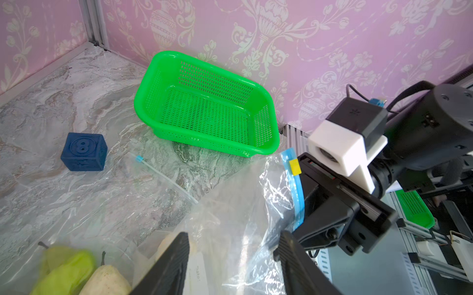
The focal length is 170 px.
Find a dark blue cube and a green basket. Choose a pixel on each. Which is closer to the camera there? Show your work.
Dark blue cube: pixel (84, 152), depth ≈ 31.2 cm
Green basket: pixel (202, 107), depth ≈ 54.9 cm
Comparison: 31.2 < 54.9
Closer: dark blue cube
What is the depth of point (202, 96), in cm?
56.9
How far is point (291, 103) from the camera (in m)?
0.623
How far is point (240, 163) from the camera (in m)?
0.505
